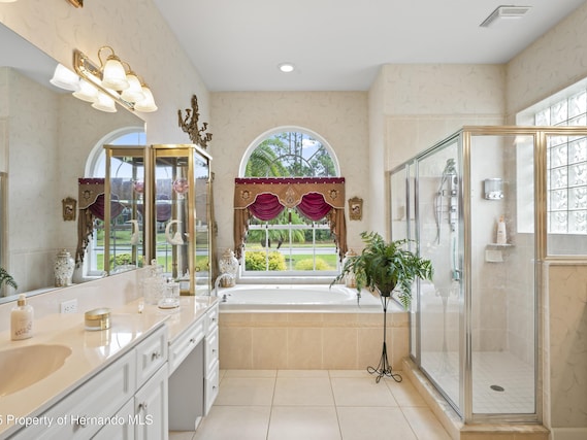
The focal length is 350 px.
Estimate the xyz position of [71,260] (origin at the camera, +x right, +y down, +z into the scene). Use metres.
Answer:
(-1.01, 0.18, 1.58)

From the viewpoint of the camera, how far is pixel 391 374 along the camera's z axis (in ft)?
9.56

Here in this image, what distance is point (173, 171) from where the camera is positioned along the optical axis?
2512 mm

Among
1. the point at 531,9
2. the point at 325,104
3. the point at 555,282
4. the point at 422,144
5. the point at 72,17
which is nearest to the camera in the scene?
the point at 72,17

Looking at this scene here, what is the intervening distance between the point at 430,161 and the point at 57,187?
7.61ft

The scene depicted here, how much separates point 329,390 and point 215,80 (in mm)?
3311

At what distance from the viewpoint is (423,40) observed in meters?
3.06

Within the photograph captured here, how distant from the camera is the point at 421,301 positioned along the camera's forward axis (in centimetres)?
284

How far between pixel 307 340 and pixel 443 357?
1.11 meters

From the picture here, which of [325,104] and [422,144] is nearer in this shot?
[422,144]

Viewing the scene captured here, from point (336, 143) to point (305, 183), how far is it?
0.64 m

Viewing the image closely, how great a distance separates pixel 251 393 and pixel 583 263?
2361 mm

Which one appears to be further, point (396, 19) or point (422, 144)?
point (422, 144)

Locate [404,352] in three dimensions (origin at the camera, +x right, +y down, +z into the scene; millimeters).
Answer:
(983, 1174, 3042)

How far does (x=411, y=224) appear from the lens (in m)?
3.00

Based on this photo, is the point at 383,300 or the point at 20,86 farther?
the point at 383,300

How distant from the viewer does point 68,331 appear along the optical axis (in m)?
1.32

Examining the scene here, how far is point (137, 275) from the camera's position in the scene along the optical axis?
225 cm

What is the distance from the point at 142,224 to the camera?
2.29m

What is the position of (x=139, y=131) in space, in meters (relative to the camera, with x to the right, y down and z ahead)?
(-0.99, -0.57, 2.24)

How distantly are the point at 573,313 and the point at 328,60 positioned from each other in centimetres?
284

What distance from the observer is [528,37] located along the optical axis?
118 inches

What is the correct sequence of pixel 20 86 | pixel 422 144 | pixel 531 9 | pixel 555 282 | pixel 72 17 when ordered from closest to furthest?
pixel 20 86 < pixel 72 17 < pixel 555 282 < pixel 531 9 < pixel 422 144
